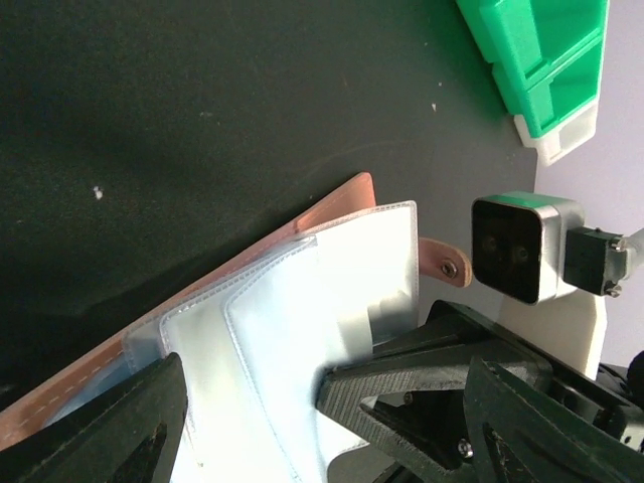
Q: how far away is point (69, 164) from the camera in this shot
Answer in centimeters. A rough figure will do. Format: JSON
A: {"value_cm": 8}
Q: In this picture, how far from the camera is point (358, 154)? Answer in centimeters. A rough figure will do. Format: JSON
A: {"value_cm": 18}
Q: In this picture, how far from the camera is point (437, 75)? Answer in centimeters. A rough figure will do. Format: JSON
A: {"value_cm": 24}
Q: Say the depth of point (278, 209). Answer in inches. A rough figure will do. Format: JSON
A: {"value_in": 5}
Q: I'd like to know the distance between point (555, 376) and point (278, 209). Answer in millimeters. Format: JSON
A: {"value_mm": 129}
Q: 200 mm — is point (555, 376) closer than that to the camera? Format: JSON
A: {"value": true}
